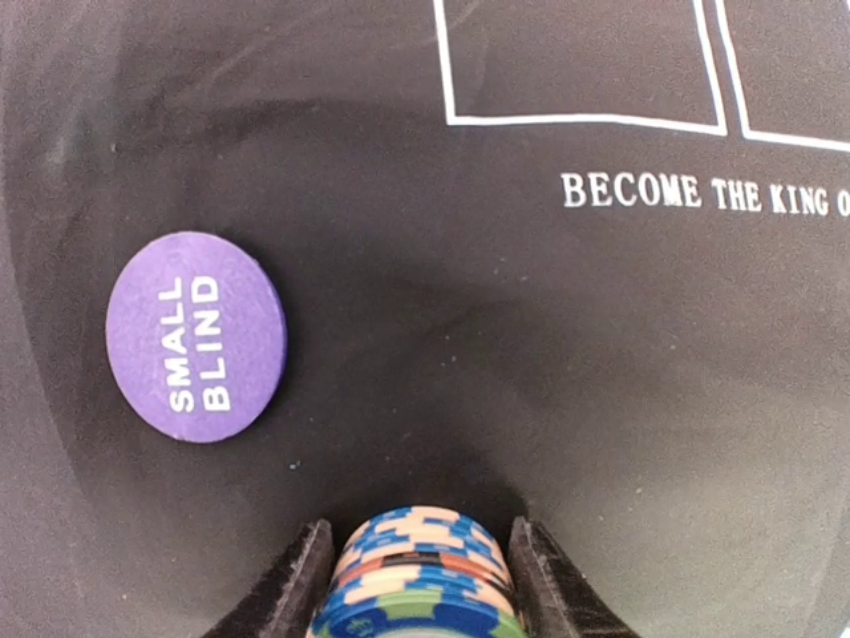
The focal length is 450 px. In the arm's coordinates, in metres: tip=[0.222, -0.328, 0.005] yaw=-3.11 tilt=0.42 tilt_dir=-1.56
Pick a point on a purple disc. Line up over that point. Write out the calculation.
Purple disc: at (195, 324)
Where the gripper would land: (422, 542)
Offset right in the picture ~ -0.048 m
Offset up in the picture ~ 0.050 m
Picture right, in the arm's axes = (cos(yaw), sin(yaw)) = (cos(-3.11), sin(-3.11)) = (-1.000, -0.032)
Picture up, in the arm's axes = (-sin(yaw), cos(yaw)) = (0.032, -1.000)
Move = offset right * picture right + offset up * picture up = -0.048 * (-1.000, -0.032) + 0.050 * (0.032, -1.000) = (0.050, -0.048) m
Target = tip + move = (0.222, -0.328) + (0.050, -0.048) = (0.272, -0.376) m
Length of the move = sqrt(0.050**2 + (-0.048)**2) = 0.069 m
Lined up before moving (within 0.02 m)? 0.069 >= 0.02, so no
